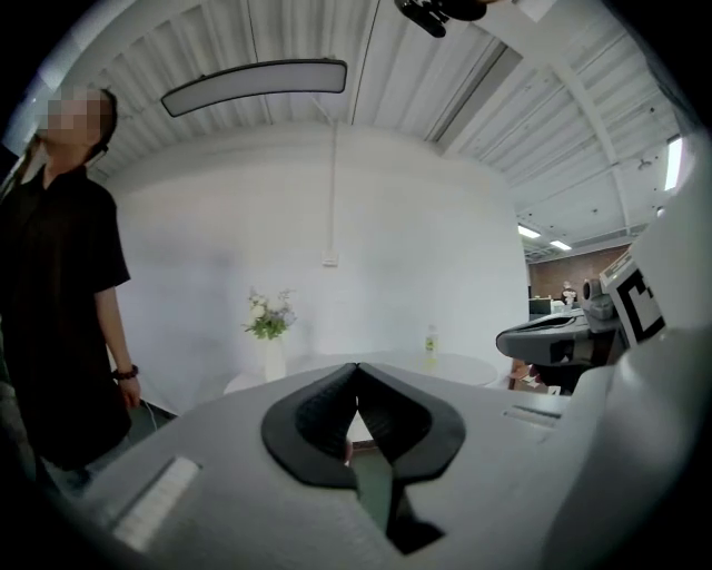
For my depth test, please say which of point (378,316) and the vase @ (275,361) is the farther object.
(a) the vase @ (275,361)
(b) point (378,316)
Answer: b
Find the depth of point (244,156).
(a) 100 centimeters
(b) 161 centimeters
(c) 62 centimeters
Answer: a
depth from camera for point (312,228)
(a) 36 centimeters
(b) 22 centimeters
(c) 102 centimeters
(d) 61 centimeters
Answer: c
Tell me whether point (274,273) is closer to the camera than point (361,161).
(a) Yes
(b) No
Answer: a
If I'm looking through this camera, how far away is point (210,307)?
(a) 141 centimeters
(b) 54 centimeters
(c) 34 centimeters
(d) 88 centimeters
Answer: d
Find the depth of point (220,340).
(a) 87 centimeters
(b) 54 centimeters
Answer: a
